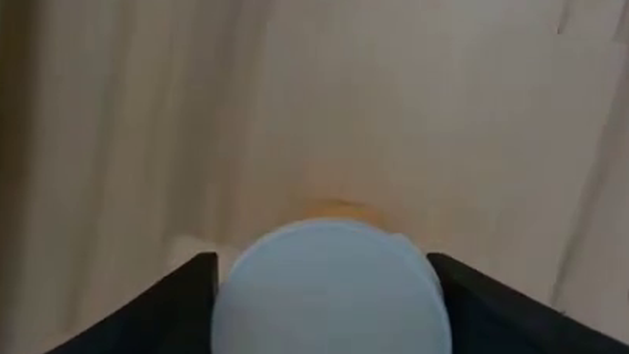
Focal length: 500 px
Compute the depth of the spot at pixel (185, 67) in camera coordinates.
172 mm
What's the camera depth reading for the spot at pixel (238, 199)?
177 mm
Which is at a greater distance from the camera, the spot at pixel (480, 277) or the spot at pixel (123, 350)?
the spot at pixel (480, 277)
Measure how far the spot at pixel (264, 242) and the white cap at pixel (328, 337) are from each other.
20 mm
